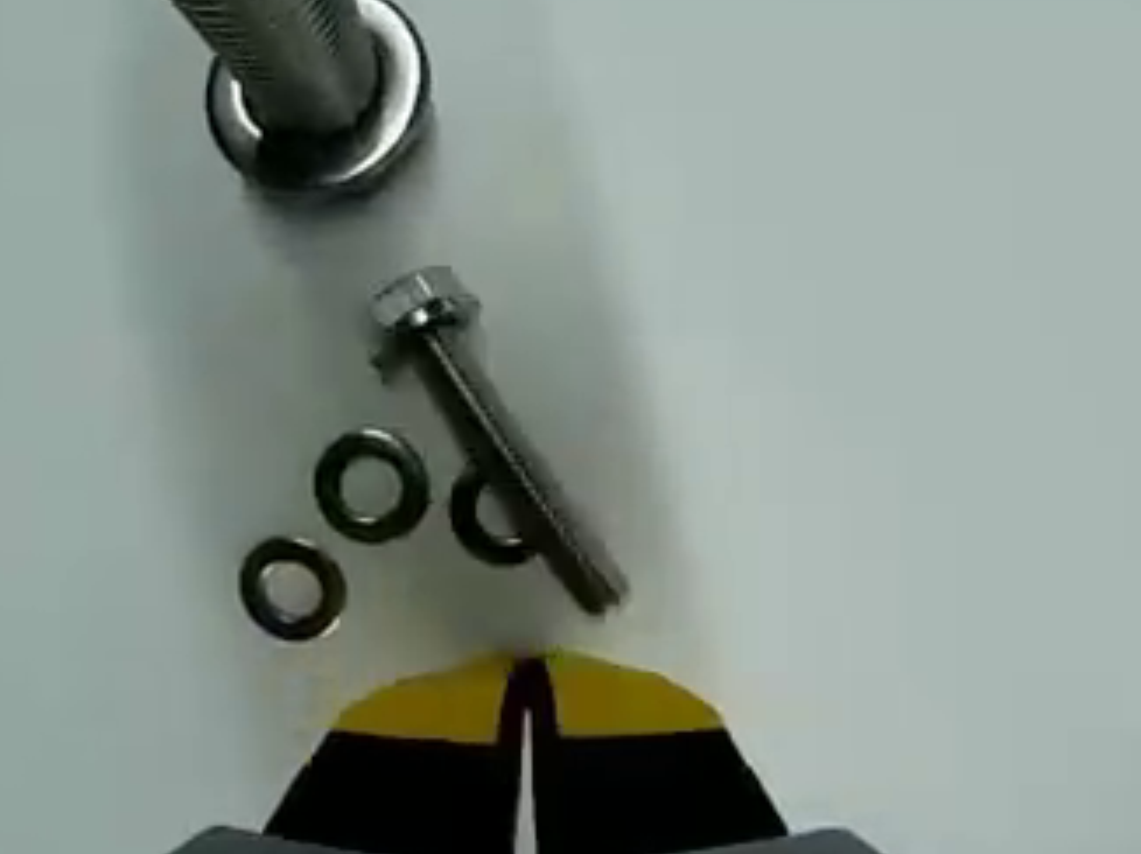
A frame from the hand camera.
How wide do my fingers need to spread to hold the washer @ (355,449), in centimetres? 2 cm
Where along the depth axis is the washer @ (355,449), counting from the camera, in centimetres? 12 cm
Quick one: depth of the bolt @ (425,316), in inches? 5 in
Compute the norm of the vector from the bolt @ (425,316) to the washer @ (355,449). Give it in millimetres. 26 mm
